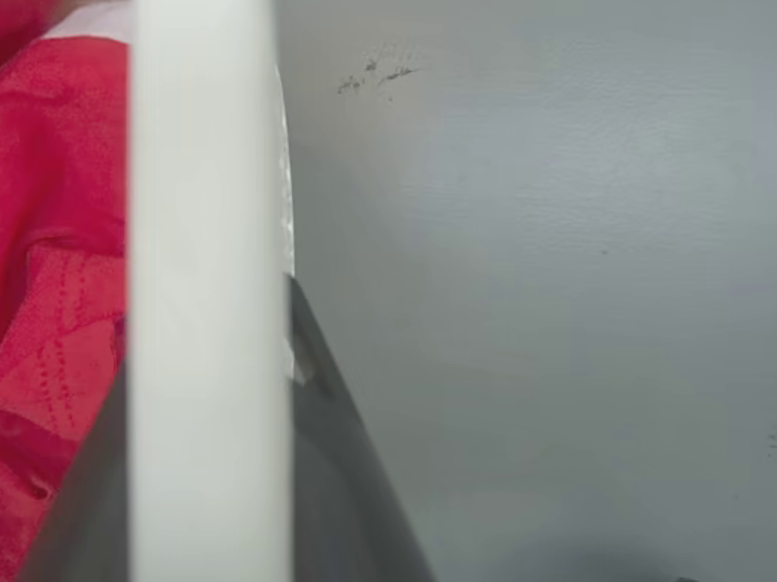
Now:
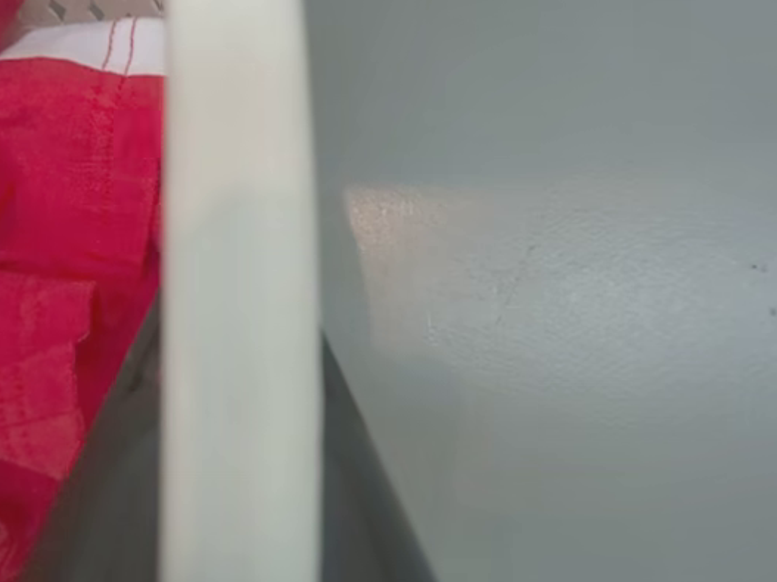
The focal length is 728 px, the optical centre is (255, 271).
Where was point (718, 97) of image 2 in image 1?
out of view
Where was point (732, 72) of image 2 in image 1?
out of view
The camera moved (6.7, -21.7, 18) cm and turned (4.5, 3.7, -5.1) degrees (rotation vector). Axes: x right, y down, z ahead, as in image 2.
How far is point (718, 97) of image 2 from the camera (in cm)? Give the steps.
Same point in image 1: out of view, so can't triangulate
Depth ≈ 19.3 cm
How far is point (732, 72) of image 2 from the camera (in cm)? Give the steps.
Same point in image 1: out of view, so can't triangulate
Depth ≈ 19.3 cm
